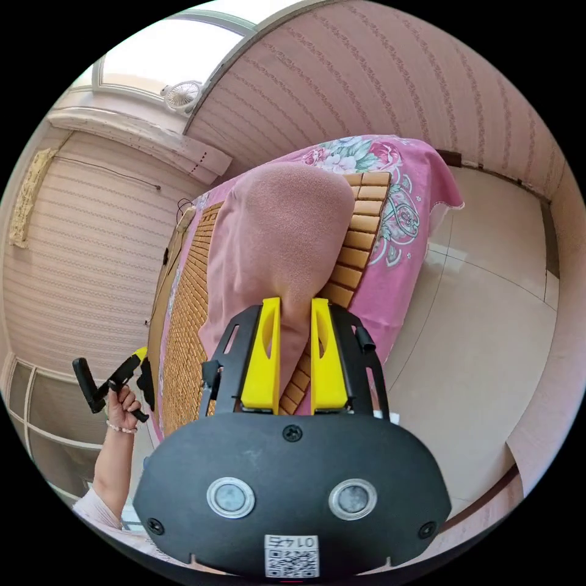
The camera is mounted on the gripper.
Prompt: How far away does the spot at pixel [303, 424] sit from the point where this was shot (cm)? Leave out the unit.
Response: 4.6

